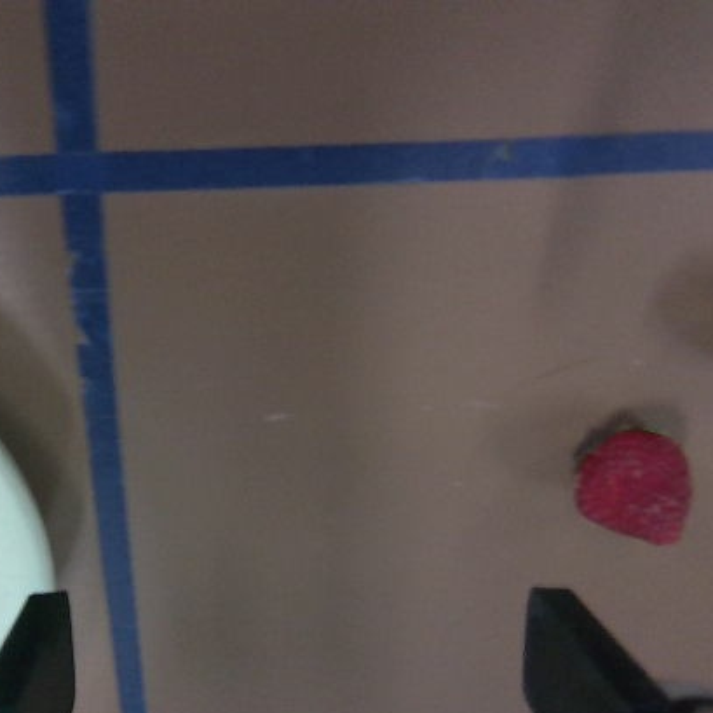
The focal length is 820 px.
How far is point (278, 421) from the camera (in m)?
0.23
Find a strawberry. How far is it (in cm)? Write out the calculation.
Position in the image: (633, 492)
Edge pixels: (619, 533), (650, 433)
Apparent size = √((650 − 619)² + (533 − 433)²) = 105 px
Physical size ≈ 2.9 cm
Depth = focal length × physical size ÷ apparent size = 820 × 2.9 ÷ 105 = 22.6 cm
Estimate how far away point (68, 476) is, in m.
0.24
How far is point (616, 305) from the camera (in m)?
0.22
